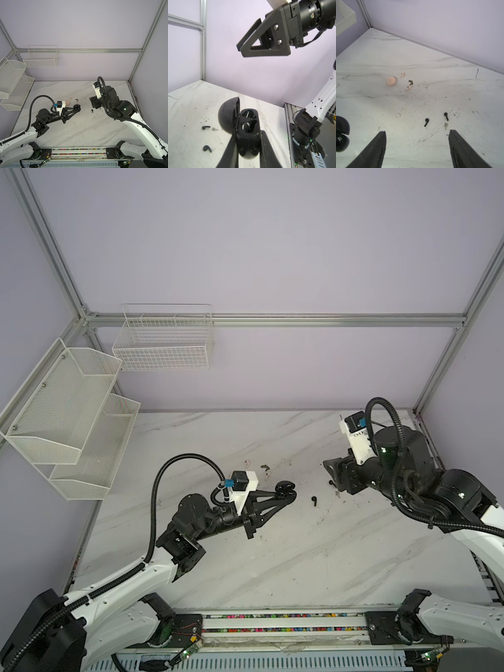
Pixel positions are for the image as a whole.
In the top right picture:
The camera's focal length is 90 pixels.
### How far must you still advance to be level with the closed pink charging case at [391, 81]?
38 centimeters more.

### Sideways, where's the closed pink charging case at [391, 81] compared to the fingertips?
14 centimeters to the left to line up with the closed pink charging case at [391, 81].

